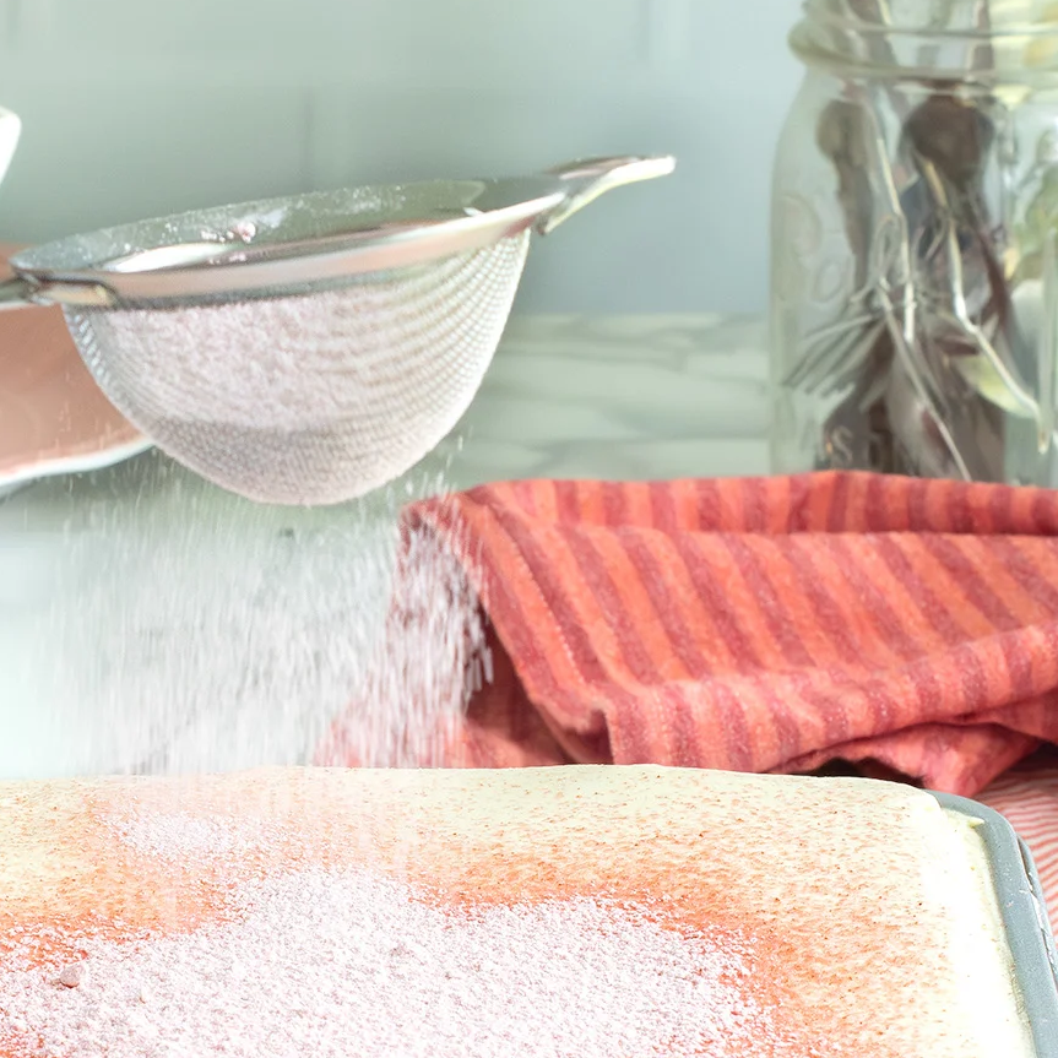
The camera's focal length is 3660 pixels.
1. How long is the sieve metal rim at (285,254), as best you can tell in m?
About 0.103 metres.
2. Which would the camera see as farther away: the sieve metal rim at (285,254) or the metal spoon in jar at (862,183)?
The metal spoon in jar.
